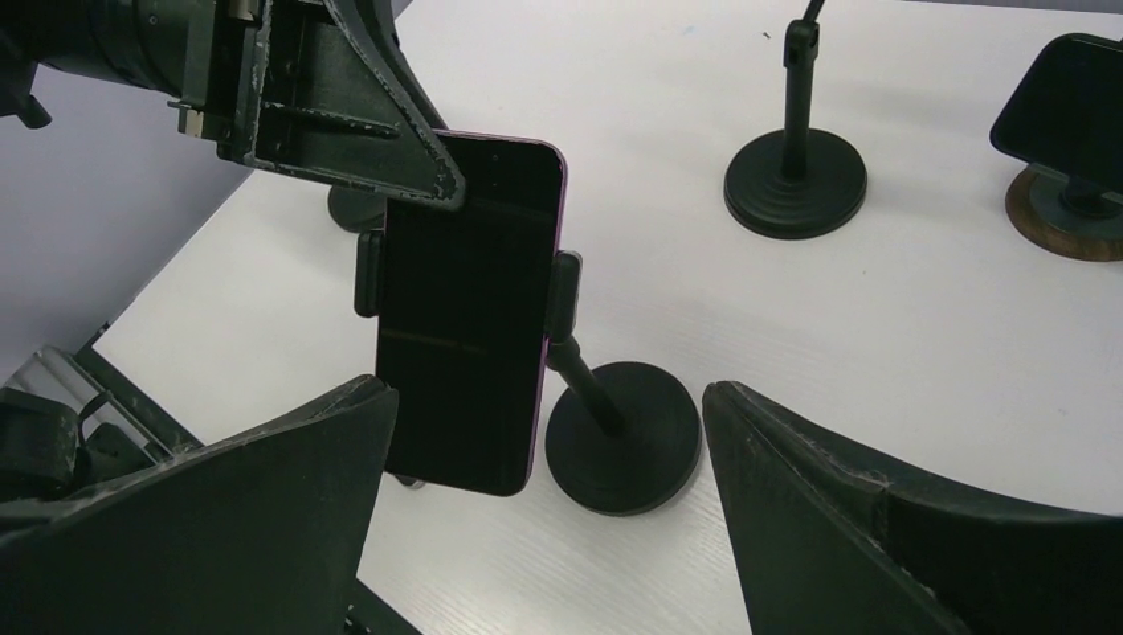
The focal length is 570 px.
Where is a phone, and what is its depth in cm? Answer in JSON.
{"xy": [465, 319], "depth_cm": 23.1}
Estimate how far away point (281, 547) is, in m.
0.088
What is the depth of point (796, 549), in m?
0.093
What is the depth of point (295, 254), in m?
0.626
